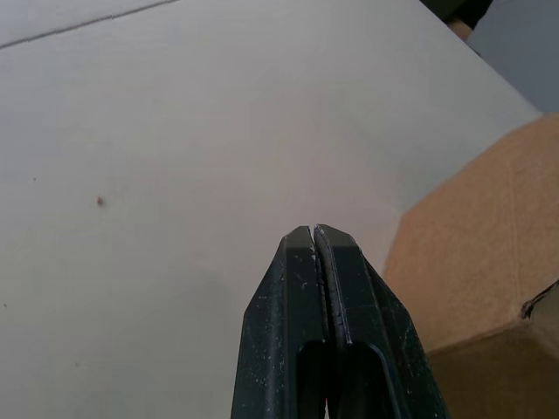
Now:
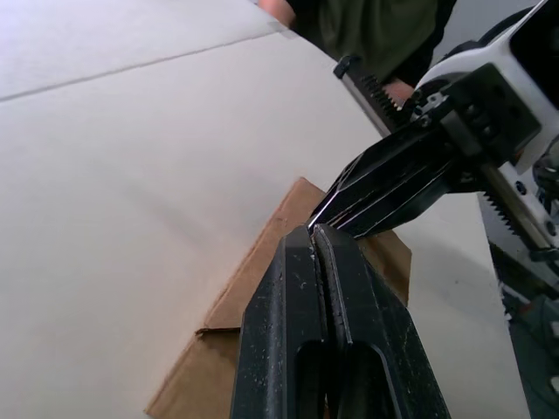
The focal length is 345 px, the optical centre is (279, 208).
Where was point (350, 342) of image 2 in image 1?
on the gripper
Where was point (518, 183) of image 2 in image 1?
out of view
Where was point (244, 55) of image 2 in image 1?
out of view
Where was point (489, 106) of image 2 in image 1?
out of view
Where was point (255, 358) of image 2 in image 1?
on the gripper
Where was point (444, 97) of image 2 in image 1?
out of view
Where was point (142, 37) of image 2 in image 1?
out of view
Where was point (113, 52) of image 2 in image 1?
out of view
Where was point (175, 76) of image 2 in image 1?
out of view
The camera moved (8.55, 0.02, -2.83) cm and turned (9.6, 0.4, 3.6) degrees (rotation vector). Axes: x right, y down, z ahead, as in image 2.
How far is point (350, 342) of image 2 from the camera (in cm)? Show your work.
Same point in image 1: it moves with the camera, so can't triangulate
Depth by eye ≈ 5.7 cm
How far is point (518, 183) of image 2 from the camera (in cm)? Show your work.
Same point in image 1: out of view, so can't triangulate
Depth by eye ≈ 13.6 cm
